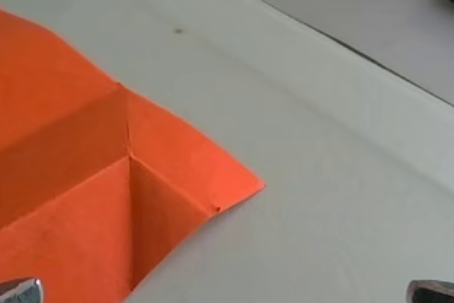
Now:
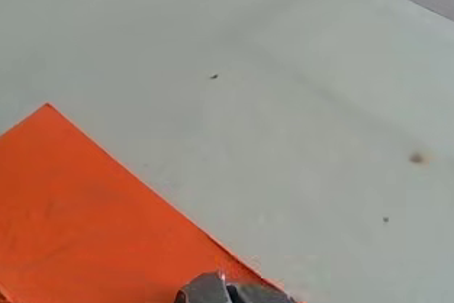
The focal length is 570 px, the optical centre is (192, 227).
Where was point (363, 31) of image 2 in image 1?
out of view
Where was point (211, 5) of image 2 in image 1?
out of view
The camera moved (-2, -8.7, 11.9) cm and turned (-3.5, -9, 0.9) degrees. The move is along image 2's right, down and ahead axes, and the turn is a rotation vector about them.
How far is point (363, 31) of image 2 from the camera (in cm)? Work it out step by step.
Same point in image 1: out of view, so can't triangulate
Estimated depth ≈ 14.8 cm
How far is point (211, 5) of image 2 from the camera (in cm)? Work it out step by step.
Same point in image 1: out of view, so can't triangulate
Estimated depth ≈ 15.4 cm
